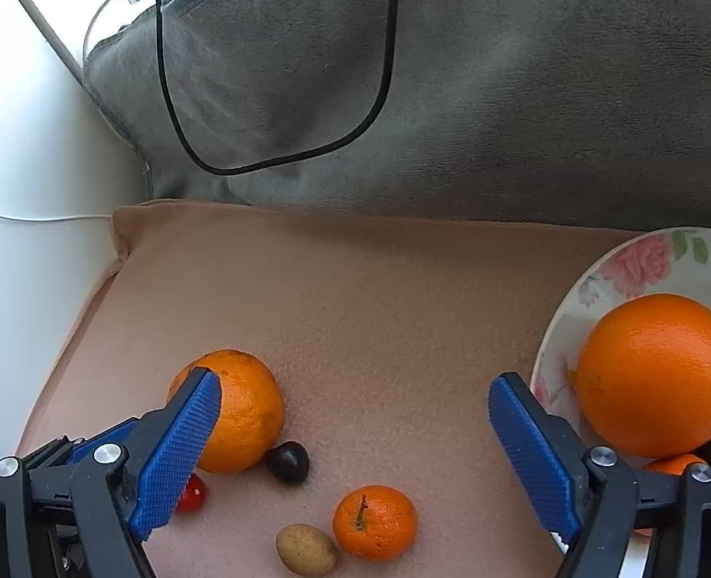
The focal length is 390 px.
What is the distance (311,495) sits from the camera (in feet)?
0.604

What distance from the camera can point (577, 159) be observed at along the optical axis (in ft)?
0.474

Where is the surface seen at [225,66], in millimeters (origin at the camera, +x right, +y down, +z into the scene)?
(-72, -123, 183)

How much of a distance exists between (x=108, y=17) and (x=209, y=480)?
416 mm

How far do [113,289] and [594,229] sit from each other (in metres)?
0.431

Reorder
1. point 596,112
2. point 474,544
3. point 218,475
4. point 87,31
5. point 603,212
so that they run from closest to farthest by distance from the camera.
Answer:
point 596,112, point 474,544, point 603,212, point 218,475, point 87,31

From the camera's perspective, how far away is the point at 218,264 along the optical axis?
12.25 inches

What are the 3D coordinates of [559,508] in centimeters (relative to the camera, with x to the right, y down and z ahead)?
(4.2, 4.6, 6.3)

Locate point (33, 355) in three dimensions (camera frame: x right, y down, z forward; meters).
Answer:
(-0.341, 0.076, 0.305)

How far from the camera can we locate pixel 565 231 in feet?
0.636

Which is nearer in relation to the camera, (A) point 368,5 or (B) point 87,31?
(A) point 368,5

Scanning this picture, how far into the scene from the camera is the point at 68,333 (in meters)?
0.341

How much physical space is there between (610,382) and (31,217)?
1.502 feet

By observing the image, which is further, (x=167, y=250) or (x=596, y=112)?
(x=167, y=250)

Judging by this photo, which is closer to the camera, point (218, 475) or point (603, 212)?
point (603, 212)

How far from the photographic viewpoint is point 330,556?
0.492ft

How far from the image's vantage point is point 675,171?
0.411 ft

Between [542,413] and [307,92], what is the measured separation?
0.607 feet

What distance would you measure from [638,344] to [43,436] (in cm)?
47.4

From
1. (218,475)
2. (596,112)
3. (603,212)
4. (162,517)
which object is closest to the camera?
(162,517)

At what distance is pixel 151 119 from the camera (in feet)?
0.951

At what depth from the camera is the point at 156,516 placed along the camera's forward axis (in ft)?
0.210

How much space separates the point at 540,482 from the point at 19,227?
1.430 ft
